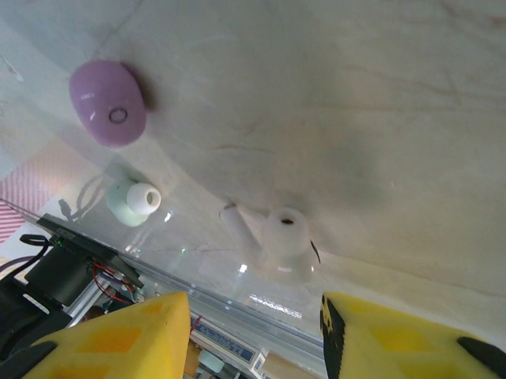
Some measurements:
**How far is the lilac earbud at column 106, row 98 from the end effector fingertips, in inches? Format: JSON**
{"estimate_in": 2.7}

